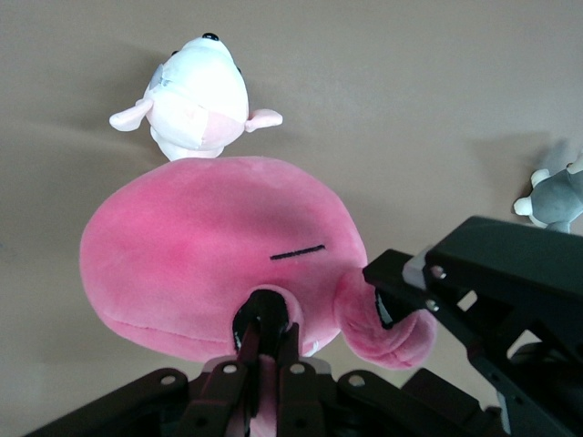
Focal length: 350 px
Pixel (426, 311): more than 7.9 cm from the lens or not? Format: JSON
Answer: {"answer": true}
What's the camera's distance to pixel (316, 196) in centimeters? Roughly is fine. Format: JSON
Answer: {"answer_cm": 19}
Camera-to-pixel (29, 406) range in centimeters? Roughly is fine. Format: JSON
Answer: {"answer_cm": 52}
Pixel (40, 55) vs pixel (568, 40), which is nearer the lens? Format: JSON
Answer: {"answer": "pixel (40, 55)"}
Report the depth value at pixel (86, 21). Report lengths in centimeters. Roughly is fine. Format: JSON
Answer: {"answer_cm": 41}
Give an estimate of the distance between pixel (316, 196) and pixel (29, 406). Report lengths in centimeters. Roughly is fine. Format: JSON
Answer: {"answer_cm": 60}
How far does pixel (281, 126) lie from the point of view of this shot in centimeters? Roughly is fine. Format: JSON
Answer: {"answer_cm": 53}
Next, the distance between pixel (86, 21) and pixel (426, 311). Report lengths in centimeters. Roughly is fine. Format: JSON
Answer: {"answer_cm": 48}
